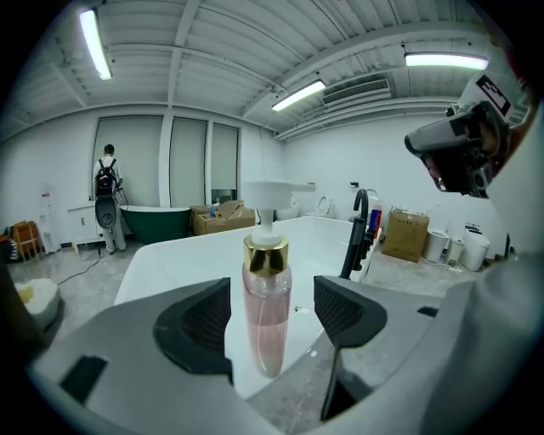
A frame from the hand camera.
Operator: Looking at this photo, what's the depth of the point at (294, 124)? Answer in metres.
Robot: 3.37
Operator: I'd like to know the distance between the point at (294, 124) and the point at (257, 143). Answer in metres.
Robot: 1.26
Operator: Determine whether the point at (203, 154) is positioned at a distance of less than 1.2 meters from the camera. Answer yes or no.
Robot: no
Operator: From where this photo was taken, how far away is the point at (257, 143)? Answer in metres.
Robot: 3.46
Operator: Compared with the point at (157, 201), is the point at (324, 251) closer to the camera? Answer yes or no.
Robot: yes
